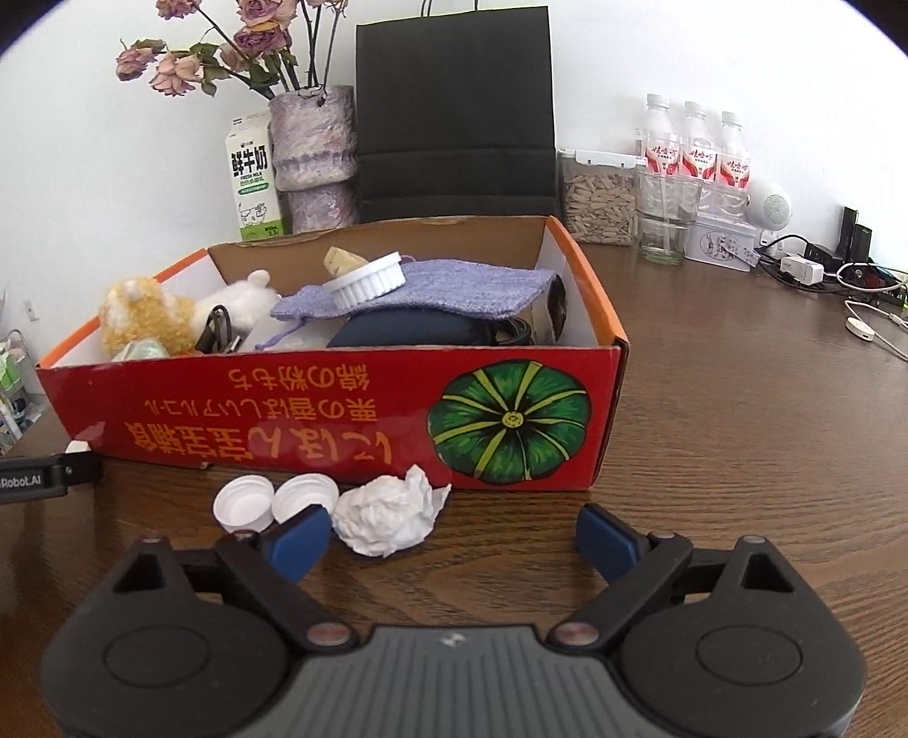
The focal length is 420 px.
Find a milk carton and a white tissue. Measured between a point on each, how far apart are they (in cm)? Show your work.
Milk carton: pixel (250, 139), depth: about 48.5 cm
White tissue: pixel (386, 516), depth: about 15.1 cm
Gap in the image plane: about 52.8 cm
Depth gap = 48.5 - 15.1 = 33.4 cm
Total distance = sqrt(gap in the image plane^2 + depth gap^2) = sqrt(52.8^2 + 33.4^2) = 62.5 cm
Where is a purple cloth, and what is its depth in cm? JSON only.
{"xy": [461, 288], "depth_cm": 19.5}
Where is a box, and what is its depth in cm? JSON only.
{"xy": [354, 416], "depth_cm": 15.7}
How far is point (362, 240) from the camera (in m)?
0.337
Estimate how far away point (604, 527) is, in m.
0.115
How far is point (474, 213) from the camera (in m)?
0.506
